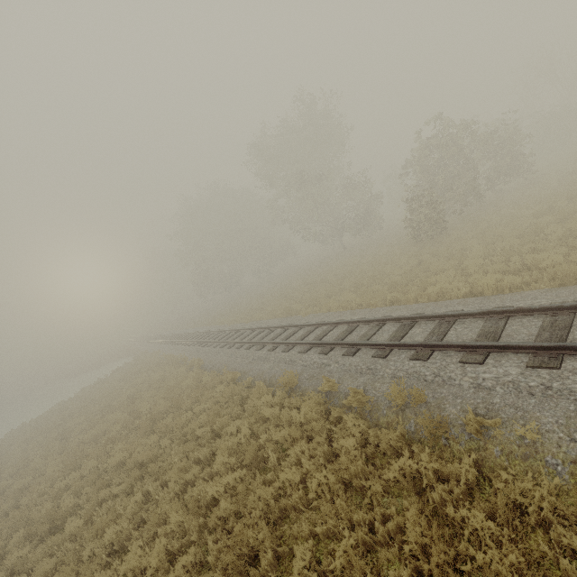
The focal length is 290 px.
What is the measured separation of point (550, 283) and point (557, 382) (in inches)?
197

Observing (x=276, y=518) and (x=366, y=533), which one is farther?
(x=276, y=518)

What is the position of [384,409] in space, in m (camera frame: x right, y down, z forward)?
(2.19, 2.77, 6.58)

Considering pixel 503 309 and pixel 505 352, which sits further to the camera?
pixel 503 309

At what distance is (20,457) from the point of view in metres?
17.8

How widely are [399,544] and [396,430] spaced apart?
6.91 feet

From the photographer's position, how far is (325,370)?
9414 millimetres

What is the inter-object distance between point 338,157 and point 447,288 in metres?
25.2

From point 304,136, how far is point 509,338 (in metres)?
29.9

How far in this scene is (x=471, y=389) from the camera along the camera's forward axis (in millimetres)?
5797

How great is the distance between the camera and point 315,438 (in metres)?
6.66

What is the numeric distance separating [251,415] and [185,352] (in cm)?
1533

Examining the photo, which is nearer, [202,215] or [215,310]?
[215,310]

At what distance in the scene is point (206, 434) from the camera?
30.8ft

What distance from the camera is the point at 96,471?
34.1 feet

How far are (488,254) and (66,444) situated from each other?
76.8ft

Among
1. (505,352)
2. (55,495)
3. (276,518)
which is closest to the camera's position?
(276,518)

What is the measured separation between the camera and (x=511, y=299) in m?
8.12

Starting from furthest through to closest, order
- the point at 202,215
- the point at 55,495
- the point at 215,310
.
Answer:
1. the point at 202,215
2. the point at 215,310
3. the point at 55,495

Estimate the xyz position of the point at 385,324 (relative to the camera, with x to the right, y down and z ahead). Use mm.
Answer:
(3412, 1254, 10156)

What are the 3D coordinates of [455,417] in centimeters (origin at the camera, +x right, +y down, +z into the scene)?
(313, 242, 540)

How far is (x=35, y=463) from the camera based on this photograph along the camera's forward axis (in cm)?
1475

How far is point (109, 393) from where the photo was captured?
2186 cm
